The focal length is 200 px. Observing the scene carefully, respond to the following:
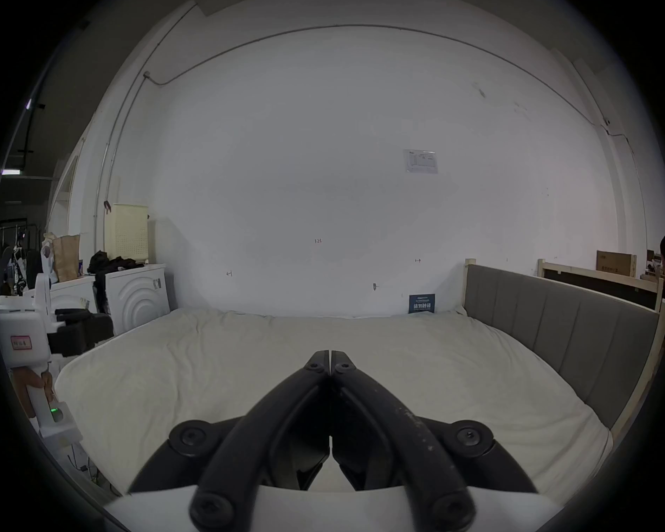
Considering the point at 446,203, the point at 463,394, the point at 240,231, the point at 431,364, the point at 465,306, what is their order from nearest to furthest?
the point at 463,394 < the point at 431,364 < the point at 465,306 < the point at 446,203 < the point at 240,231

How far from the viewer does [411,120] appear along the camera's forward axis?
1063 millimetres

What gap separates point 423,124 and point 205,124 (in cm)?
172.8

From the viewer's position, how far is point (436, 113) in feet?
3.39

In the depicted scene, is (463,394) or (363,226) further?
(363,226)

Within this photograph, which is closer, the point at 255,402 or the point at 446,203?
the point at 255,402

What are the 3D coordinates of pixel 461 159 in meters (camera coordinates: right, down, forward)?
(0.885, -0.738, 1.058)

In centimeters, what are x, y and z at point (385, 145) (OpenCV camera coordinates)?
(33.8, -77.4, 110.5)

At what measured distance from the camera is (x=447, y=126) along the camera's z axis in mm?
1037

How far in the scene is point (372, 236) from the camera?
1.17m

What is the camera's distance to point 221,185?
1227mm

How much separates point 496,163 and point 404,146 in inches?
29.80

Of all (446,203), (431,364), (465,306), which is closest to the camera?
(431,364)

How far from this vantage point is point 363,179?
1.14m

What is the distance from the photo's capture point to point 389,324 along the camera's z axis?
100.8 cm

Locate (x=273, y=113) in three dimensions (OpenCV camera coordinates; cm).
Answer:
(-43.0, -110.7, 113.6)

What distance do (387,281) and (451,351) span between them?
606 millimetres

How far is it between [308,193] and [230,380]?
3.499 feet

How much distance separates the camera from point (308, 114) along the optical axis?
1.12m

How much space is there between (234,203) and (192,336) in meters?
0.89

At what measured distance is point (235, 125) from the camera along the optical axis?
1167 millimetres

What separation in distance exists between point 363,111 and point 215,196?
1.21m
